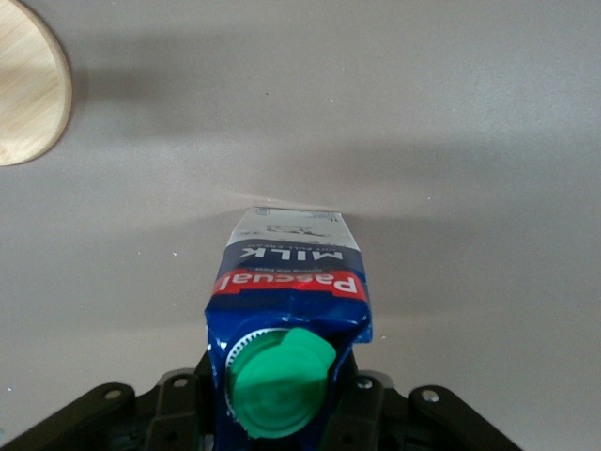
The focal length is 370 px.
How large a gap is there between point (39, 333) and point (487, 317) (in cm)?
39.6

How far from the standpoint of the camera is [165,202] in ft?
0.96

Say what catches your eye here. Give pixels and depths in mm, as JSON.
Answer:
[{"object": "milk", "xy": [290, 283], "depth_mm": 129}]

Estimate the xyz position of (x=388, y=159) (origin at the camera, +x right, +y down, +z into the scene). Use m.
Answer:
(0.067, -0.055, 0.286)

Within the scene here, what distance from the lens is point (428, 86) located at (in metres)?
0.27

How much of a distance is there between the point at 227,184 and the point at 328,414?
208 mm

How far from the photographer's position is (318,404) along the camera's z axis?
0.368ft

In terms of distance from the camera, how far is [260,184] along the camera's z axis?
28.9cm

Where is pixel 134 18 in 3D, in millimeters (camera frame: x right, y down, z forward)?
(-121, -152, 259)

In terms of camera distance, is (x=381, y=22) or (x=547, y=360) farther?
(x=547, y=360)

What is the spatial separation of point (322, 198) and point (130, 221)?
0.16 meters

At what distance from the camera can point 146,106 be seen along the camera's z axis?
274mm

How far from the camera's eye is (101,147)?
280mm

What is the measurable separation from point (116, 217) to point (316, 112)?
0.18m

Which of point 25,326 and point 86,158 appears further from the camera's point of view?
point 25,326

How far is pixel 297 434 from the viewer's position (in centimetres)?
11.7

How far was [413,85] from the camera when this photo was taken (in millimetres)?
273

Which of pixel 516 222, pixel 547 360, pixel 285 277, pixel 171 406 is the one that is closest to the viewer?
pixel 171 406
